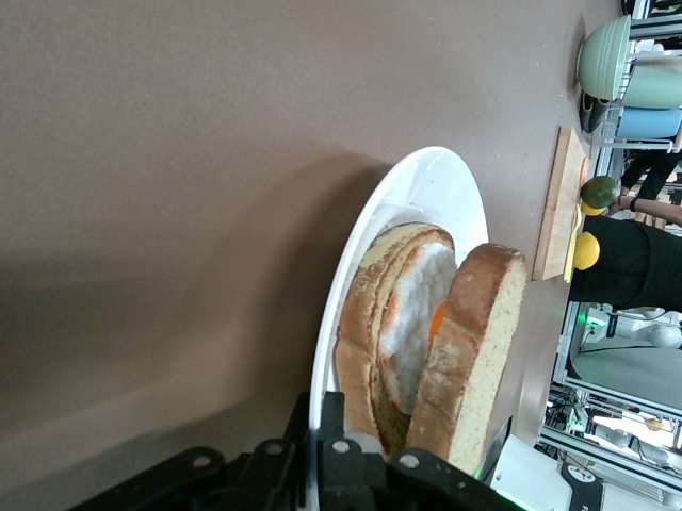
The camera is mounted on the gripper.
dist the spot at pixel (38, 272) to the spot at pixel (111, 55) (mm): 56
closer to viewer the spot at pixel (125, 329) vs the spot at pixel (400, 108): spot at pixel (125, 329)
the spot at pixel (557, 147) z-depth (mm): 625
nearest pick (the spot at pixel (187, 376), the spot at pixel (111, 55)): spot at pixel (111, 55)
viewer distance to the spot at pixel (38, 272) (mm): 98
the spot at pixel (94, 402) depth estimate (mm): 114
